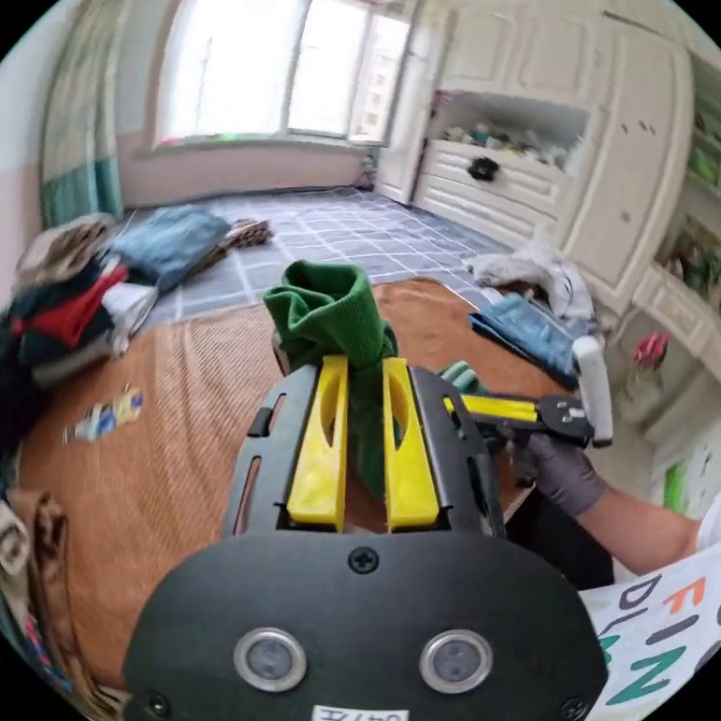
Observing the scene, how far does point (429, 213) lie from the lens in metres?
2.779

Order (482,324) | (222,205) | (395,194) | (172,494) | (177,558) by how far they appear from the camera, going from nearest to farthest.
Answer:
(177,558)
(172,494)
(482,324)
(222,205)
(395,194)

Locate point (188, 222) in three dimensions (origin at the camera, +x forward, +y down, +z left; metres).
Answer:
(1.143, -0.750, 0.944)

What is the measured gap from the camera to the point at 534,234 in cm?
180.2

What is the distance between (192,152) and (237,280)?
92.89 inches

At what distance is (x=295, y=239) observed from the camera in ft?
5.711

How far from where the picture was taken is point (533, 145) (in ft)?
5.982

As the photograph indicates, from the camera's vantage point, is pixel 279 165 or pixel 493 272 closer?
pixel 493 272

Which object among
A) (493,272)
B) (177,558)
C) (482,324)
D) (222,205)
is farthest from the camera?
(222,205)

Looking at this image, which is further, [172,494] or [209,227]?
[209,227]

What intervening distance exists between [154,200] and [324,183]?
2.170 meters

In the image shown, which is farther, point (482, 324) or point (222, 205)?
point (222, 205)

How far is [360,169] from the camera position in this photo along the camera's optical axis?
323.8 centimetres

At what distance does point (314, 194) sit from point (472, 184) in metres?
1.979

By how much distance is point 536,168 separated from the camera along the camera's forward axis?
5.197ft

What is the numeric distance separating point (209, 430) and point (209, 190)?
3.079 metres

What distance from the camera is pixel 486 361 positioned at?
39.89 inches

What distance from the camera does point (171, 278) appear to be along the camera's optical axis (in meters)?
0.994

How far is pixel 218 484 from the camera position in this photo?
0.506 m

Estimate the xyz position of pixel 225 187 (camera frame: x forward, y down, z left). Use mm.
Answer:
(2458, -2012, 1588)

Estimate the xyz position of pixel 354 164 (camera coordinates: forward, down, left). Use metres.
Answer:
(3.145, -2.793, 0.095)

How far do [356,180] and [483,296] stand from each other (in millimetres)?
3005

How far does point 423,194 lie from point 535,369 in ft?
8.512
